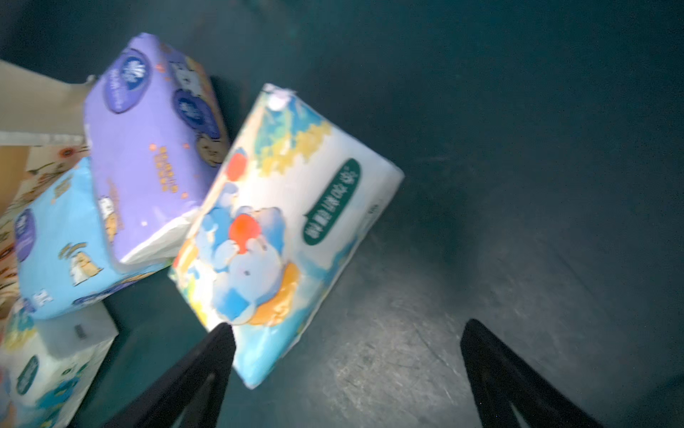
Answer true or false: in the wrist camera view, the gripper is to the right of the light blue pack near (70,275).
True.

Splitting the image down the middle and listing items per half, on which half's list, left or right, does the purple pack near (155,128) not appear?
Right.

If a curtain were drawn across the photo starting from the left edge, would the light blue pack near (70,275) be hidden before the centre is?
Yes.

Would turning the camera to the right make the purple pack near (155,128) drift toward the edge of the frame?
Yes.

